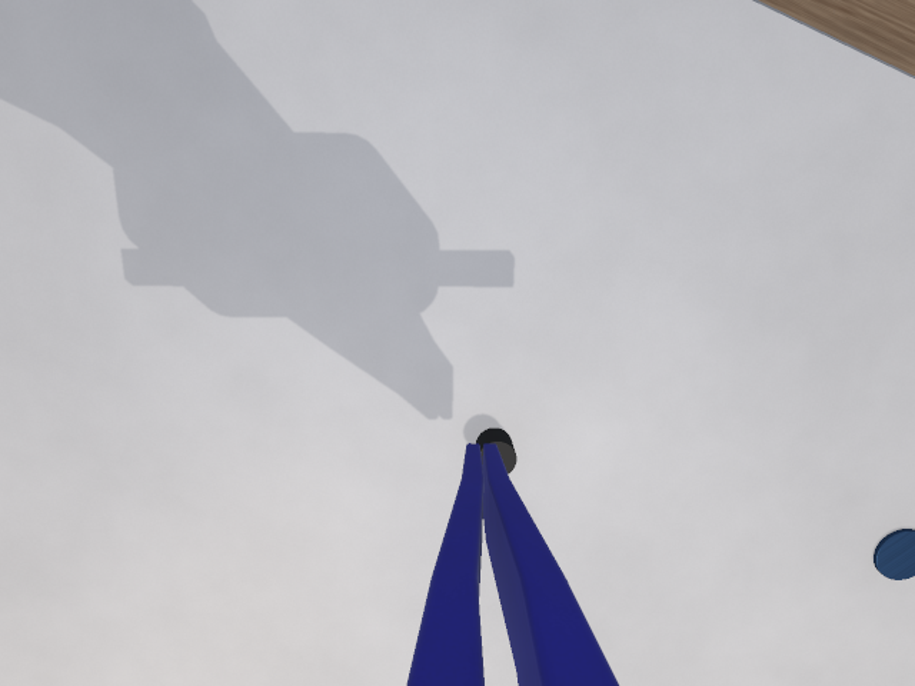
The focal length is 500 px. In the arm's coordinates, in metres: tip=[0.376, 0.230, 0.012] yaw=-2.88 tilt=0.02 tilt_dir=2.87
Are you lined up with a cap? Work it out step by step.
Cap: pixel (502, 443)
Spot straight below the gripper: (474, 429)
Gap right in the picture: about 0.009 m
Gap up in the picture: about 0.001 m
Picture right, in the arm's axes = (cos(yaw), sin(yaw)) = (cos(-2.88), sin(-2.88)) = (-0.966, -0.259)
Picture up, in the arm's axes = (-sin(yaw), cos(yaw)) = (0.259, -0.966)
Move = gap right * picture right + gap up * picture up = 0.009 * (-0.966, -0.259) + 0.001 * (0.259, -0.966) = (-0.008, -0.003) m
Target = tip + move = (0.376, 0.230) + (-0.008, -0.003) = (0.368, 0.227) m
Distance to move = sqrt((-0.008)^2 + (-0.003)^2) = 0.009 m
Lined up (within 0.02 m)? 0.009 < 0.02, so yes
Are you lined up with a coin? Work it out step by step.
Coin: pixel (897, 555)
Spot straight below the gripper: (474, 429)
Gap right in the picture: about 0.195 m
Gap up in the picture: about -0.060 m
Picture right, in the arm's axes = (cos(yaw), sin(yaw)) = (cos(-2.88), sin(-2.88)) = (-0.966, -0.259)
Picture up, in the arm's axes = (-sin(yaw), cos(yaw)) = (0.259, -0.966)
Move = gap right * picture right + gap up * picture up = 0.195 * (-0.966, -0.259) + (-0.060) * (0.259, -0.966) = (-0.204, 0.007) m
Target = tip + move = (0.376, 0.230) + (-0.204, 0.007) = (0.172, 0.237) m
Distance to move = sqrt((-0.204)^2 + 0.007^2) = 0.204 m
Lined up (within 0.02 m)? 0.204 >= 0.02, so no
